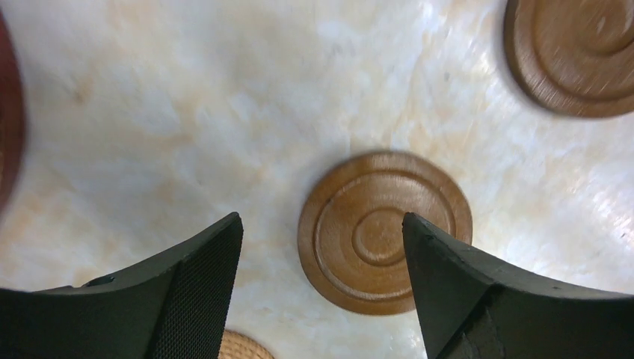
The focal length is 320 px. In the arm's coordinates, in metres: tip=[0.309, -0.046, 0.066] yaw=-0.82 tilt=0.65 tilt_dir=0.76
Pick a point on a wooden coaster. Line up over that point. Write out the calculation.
Wooden coaster: pixel (12, 106)
Where the gripper would land: (323, 193)
Error right in the image ~ -0.172 m
Error up in the image ~ 0.052 m
Image right, in the arm's axes = (cos(yaw), sin(yaw)) = (cos(-0.82), sin(-0.82)) = (0.682, -0.731)
Image up, in the arm's axes = (-sin(yaw), cos(yaw)) = (0.731, 0.682)
Move = error right * image right + error up * image up = -0.172 * (0.682, -0.731) + 0.052 * (0.731, 0.682) = (-0.079, 0.161) m
Goal = tip + move = (0.309, -0.046) + (-0.079, 0.161) = (0.230, 0.115) m
Length of the move = sqrt((-0.079)**2 + 0.161**2) = 0.179 m
Lined up to begin with (within 0.02 m)? 0.179 >= 0.02, so no
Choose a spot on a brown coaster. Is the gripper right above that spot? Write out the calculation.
Brown coaster: pixel (386, 185)
Where the gripper would land: (323, 193)
Error right in the image ~ 0.039 m
Error up in the image ~ 0.005 m
Image right, in the arm's axes = (cos(yaw), sin(yaw)) = (cos(-0.82), sin(-0.82)) = (0.682, -0.731)
Image up, in the arm's axes = (-sin(yaw), cos(yaw)) = (0.731, 0.682)
Move = error right * image right + error up * image up = 0.039 * (0.682, -0.731) + 0.005 * (0.731, 0.682) = (0.030, -0.025) m
Goal = tip + move = (0.309, -0.046) + (0.030, -0.025) = (0.339, -0.071) m
Length of the move = sqrt(0.030**2 + (-0.025)**2) = 0.039 m
Lined up (within 0.02 m)? 0.039 >= 0.02, so no
